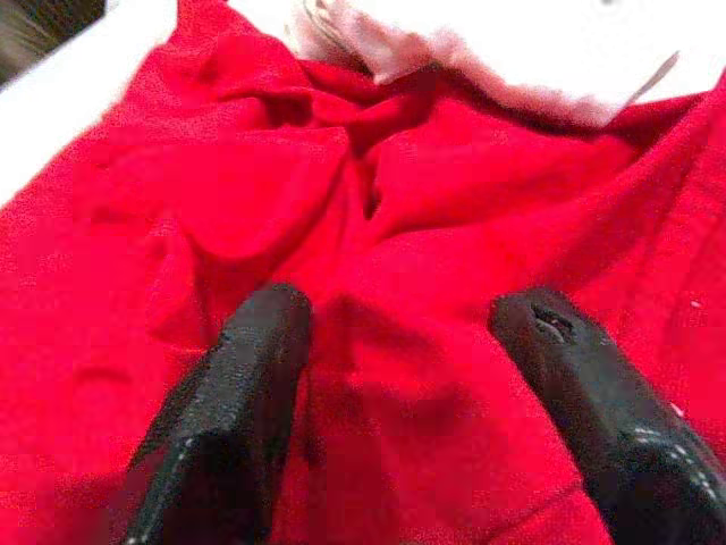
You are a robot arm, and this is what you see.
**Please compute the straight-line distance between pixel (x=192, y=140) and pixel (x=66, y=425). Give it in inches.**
3.1 in

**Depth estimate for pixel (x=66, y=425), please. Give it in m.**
0.088 m

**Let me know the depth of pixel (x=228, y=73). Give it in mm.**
166 mm

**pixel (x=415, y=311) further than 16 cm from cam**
no

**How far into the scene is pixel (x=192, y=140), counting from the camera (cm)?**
12.8 cm

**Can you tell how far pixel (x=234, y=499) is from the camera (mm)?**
64 mm

